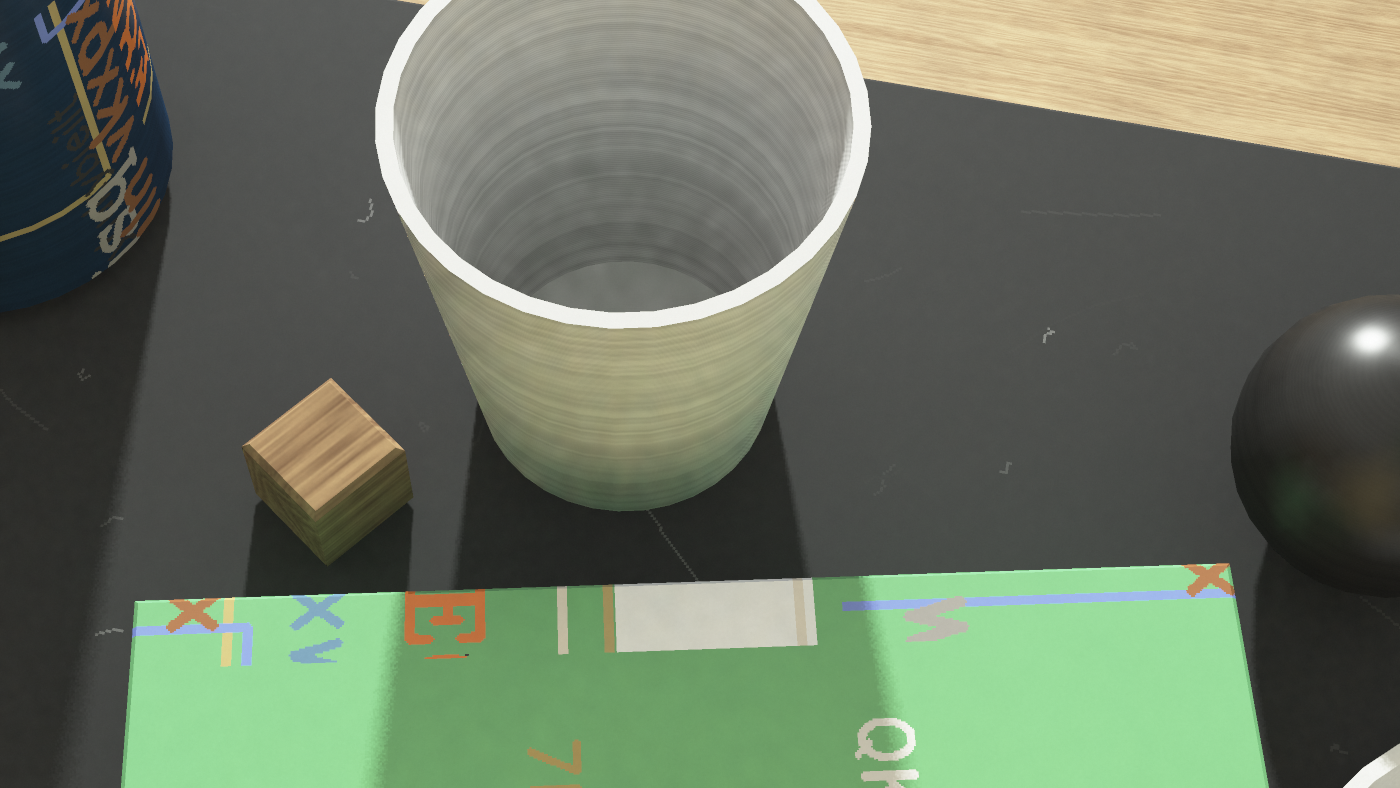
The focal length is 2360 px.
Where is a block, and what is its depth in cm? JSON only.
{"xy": [328, 471], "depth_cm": 44.1}
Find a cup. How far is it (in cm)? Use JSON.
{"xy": [623, 217], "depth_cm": 47.6}
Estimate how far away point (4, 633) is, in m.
0.447
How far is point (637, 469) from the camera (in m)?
0.441
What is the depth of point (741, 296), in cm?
38.1
